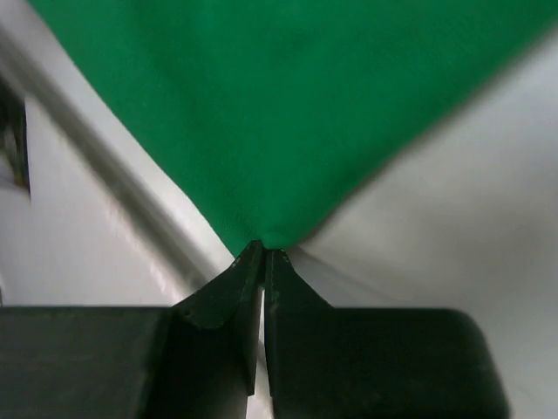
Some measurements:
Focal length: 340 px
- The surface at (9,235) or the surface at (326,247), farther from camera? Tell me briefly.
- The surface at (9,235), by depth.
- The surface at (26,204) or the surface at (430,88), farther from camera? Tell me briefly.
- The surface at (26,204), by depth.
- The surface at (189,91) or the surface at (411,173), farther from camera? Tell me briefly.
- The surface at (189,91), by depth.
- Say the depth of the surface at (173,290). Tell me briefly.
- Maybe 22.0 cm.
- Based on this photo, what's the distance between the surface at (430,88) and the surface at (173,290)? Tell me briefly.
- That's roughly 18.7 cm.
- How far do you reckon the surface at (26,204) is from the surface at (326,247)? Tell me briefly.
- approx 37.9 cm
